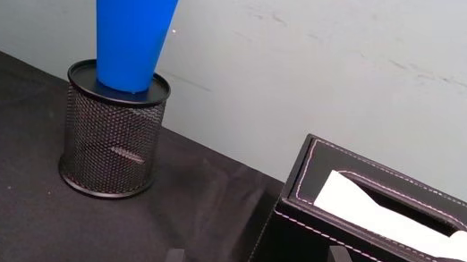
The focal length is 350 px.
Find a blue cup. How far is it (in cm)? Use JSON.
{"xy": [135, 6], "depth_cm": 24.7}
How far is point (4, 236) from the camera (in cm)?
25.1
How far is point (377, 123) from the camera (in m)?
0.669
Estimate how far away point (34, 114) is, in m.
0.389
